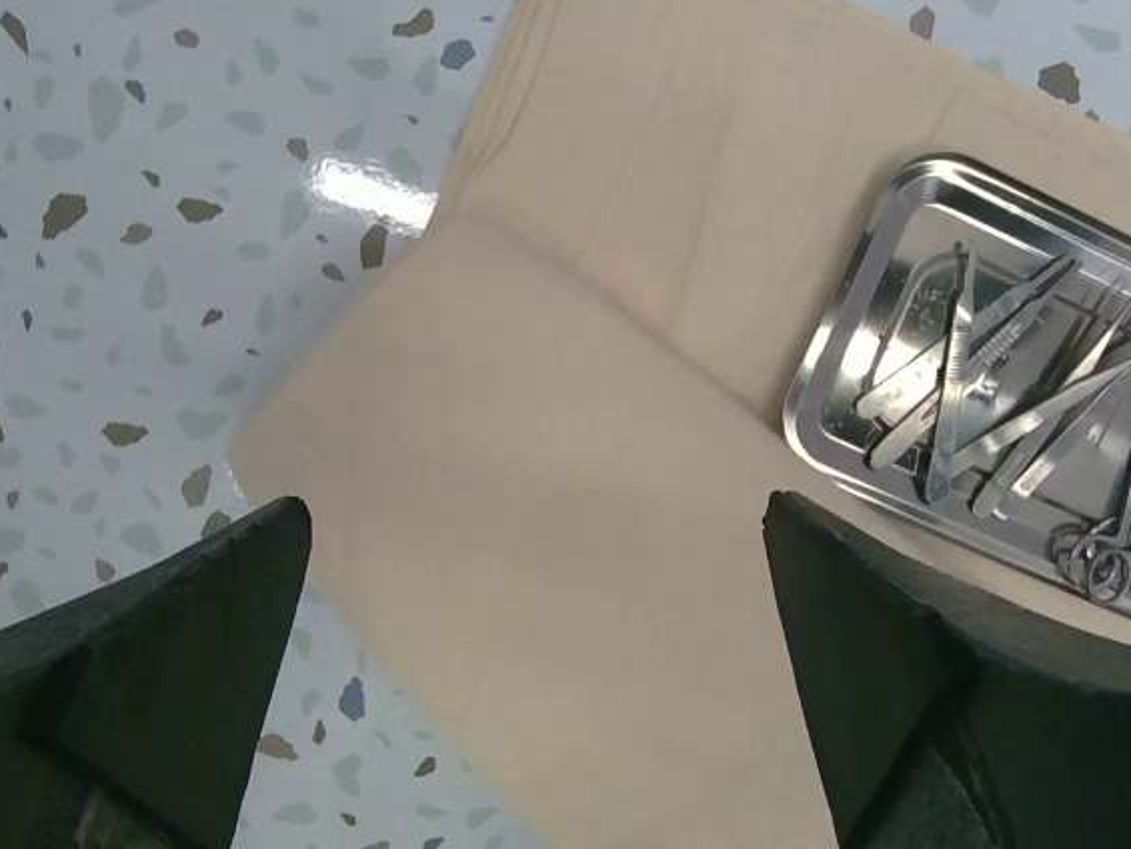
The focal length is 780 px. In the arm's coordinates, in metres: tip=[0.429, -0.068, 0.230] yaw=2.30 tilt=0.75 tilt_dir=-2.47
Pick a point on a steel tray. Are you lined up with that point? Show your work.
Steel tray: at (873, 299)
Where the gripper would land if lowered straight down: (532, 387)
Offset right in the picture ≈ 0.159 m
Offset up in the picture ≈ 0.042 m
Picture right, in the arm's axes = (cos(yaw), sin(yaw)) = (cos(2.30), sin(2.30)) = (-0.666, 0.746)
Picture up, in the arm's axes = (-sin(yaw), cos(yaw)) = (-0.746, -0.666)
Move = offset right × picture right + offset up × picture up = 0.159 × (-0.666, 0.746) + 0.042 × (-0.746, -0.666) = (-0.137, 0.091) m
Goal = tip + move = (0.429, -0.068) + (-0.137, 0.091) = (0.292, 0.023) m
Distance to move = √((-0.137)² + 0.091²) = 0.164 m
Lined up (within 0.02 m)? 0.164 ≥ 0.02, so no
